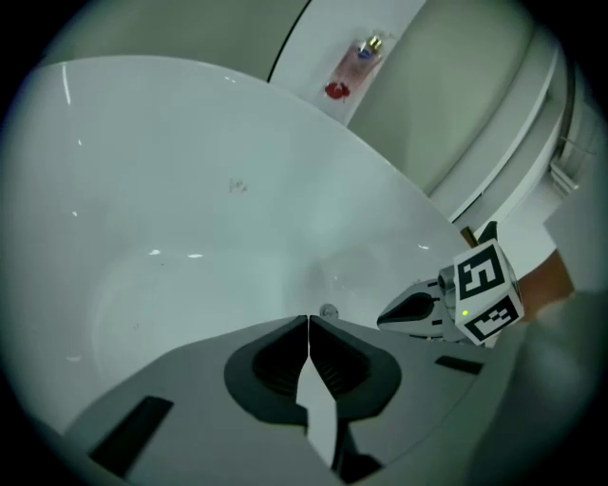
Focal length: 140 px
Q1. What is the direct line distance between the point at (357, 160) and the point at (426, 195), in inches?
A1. It's about 29.8 inches.

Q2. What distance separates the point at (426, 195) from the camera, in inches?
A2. It's roughly 28.7 inches from the lens.

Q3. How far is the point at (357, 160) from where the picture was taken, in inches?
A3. Estimated at 12.4 inches.

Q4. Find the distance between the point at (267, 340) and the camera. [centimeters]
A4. The camera is 7.1 centimeters from the point at (267, 340).

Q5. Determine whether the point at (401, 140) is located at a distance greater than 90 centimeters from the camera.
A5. No.

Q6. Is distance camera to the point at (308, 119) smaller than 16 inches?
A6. Yes.

